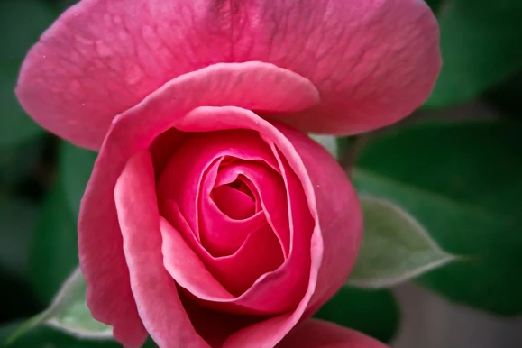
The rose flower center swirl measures 23 mm across.
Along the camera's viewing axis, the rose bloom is 137 mm out.
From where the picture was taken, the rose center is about 134 mm away.
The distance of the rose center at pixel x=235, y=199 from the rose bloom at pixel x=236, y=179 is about 4 mm.
